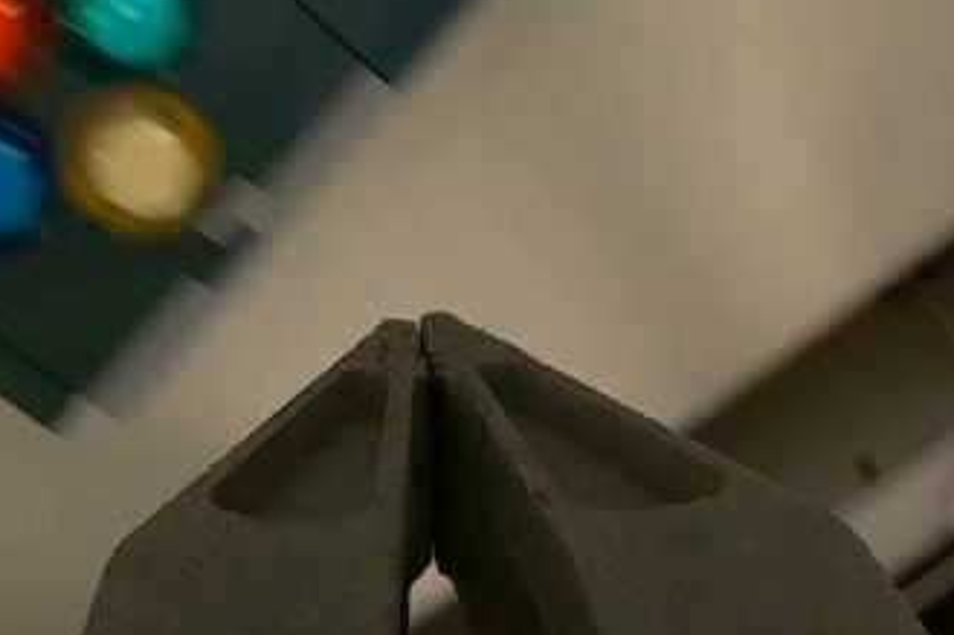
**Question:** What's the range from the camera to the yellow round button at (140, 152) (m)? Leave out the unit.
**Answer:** 0.27

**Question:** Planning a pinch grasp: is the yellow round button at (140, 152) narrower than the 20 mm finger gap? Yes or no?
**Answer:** no

